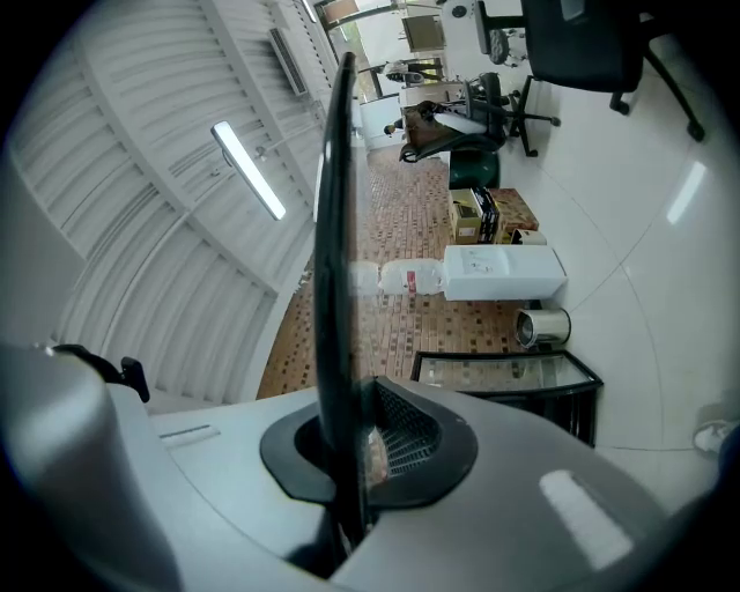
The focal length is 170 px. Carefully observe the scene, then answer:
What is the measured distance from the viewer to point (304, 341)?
1.560 meters

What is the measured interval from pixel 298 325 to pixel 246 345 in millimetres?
810

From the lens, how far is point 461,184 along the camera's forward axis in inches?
68.16

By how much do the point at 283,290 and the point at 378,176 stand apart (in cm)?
288.0

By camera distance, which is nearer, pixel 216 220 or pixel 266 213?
pixel 216 220

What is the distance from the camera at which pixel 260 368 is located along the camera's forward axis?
1.523 meters

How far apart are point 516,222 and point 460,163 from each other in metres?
1.079

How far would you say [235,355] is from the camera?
1620mm

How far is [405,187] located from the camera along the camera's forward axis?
2.613 meters

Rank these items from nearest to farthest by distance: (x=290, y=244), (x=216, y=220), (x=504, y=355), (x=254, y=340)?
1. (x=504, y=355)
2. (x=216, y=220)
3. (x=254, y=340)
4. (x=290, y=244)

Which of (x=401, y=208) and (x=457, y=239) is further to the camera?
(x=401, y=208)

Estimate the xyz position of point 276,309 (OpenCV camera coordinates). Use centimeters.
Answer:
(-110.4, 20.0, 189.7)

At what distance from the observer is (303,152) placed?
257.6cm

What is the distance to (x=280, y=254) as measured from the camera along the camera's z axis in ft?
7.631

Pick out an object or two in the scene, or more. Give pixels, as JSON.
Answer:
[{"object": "fridge", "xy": [509, 387]}]

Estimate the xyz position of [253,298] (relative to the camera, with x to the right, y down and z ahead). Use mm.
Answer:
(-1448, 82, 1918)

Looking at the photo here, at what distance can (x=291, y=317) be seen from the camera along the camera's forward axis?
1770 millimetres

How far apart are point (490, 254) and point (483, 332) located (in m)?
0.568
